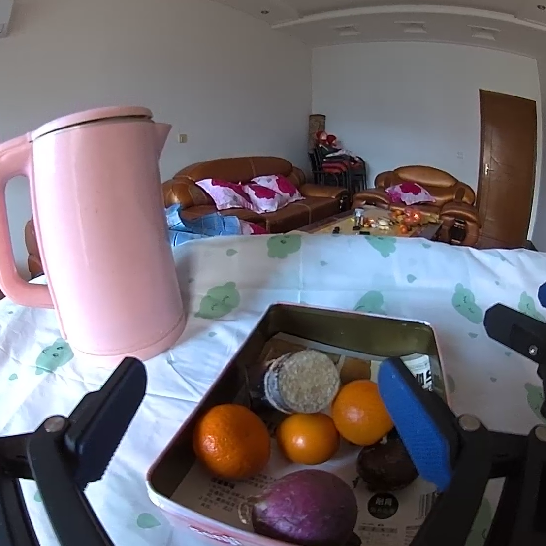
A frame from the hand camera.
Ignore everything else; how wide is the cut brown stub near (304, 381)? Give it in centimeters. A rough figure will do. Reply in plain English.
Approximately 5cm.
which one is more distant the purple oval fruit near (304, 506) or the pink tin near (432, 334)
Reply in plain English.
The pink tin is deeper.
Range to the dark round fruit near (385, 465)? Give it in centimeters. A rough figure will do. Reply in plain English.
The depth is 13cm.
